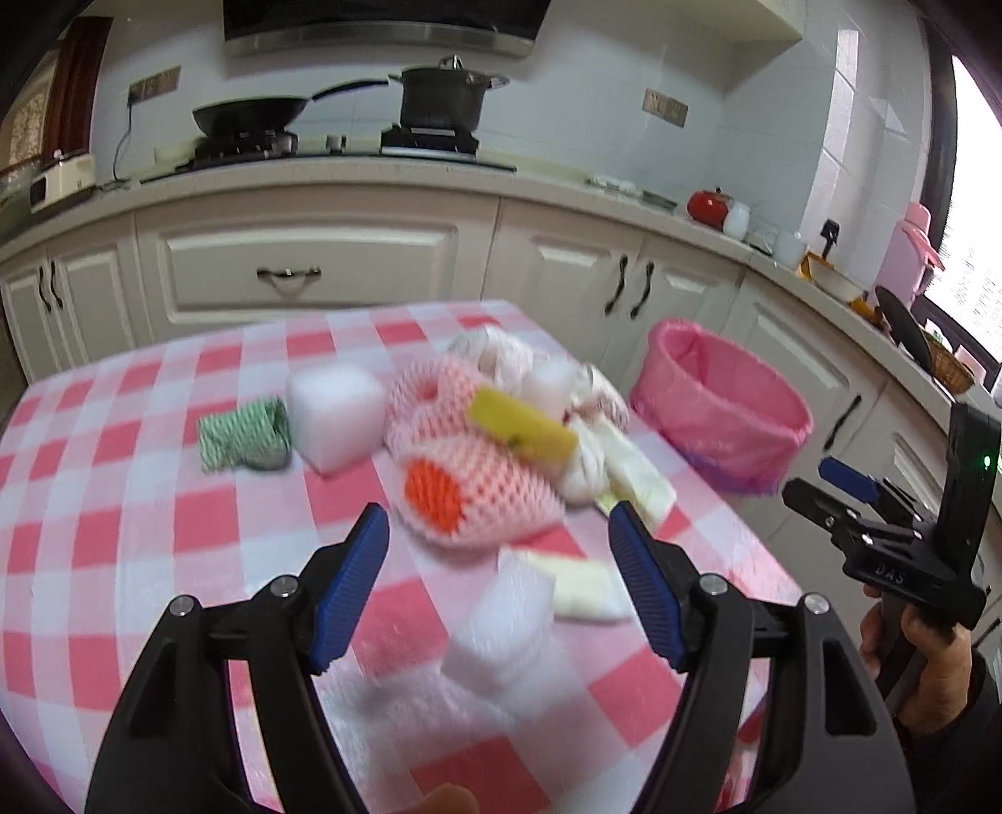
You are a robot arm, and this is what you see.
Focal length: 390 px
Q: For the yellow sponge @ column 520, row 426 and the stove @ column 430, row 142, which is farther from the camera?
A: The stove.
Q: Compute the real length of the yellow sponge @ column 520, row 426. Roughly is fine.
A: 75 mm.
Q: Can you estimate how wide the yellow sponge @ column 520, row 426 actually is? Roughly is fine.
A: 29 mm.
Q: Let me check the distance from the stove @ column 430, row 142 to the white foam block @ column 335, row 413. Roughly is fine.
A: 723 mm.
